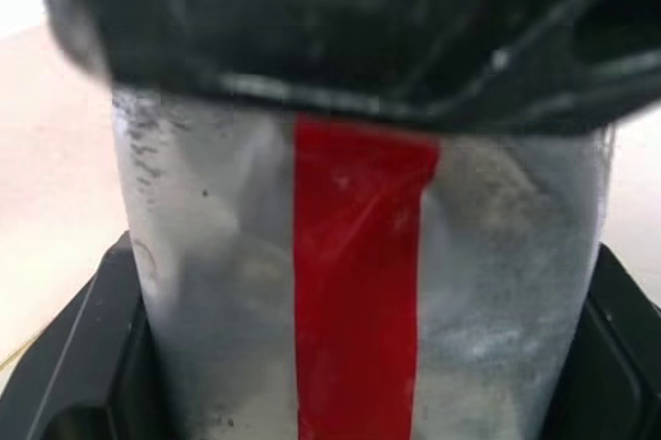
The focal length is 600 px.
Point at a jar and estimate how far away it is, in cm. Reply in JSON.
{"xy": [358, 334], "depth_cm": 5.8}
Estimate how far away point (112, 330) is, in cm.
6.4
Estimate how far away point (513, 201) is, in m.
0.055
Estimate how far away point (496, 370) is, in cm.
6.0
